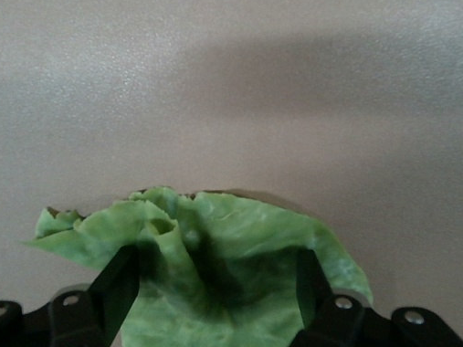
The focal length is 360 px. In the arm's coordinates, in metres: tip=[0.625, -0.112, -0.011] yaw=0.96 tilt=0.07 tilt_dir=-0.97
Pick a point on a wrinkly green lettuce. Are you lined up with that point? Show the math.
Wrinkly green lettuce: at (216, 292)
Where the gripper would land: (217, 272)
Offset right in the image ≈ 0.001 m
Offset up in the image ≈ -0.002 m
Image right, in the arm's axes = (cos(yaw), sin(yaw)) = (cos(0.96), sin(0.96)) = (0.574, 0.819)
Image up, in the arm's axes = (-sin(yaw), cos(yaw)) = (-0.819, 0.574)
Move = offset right × image right + offset up × image up = 0.001 × (0.574, 0.819) + (-0.002) × (-0.819, 0.574) = (0.002, 0.000) m
Target = tip + move = (0.625, -0.112) + (0.002, 0.000) = (0.627, -0.112) m
Length of the move = √(0.002² + 0.000²) = 0.002 m
Lined up (within 0.02 m)? 0.002 < 0.02, so yes
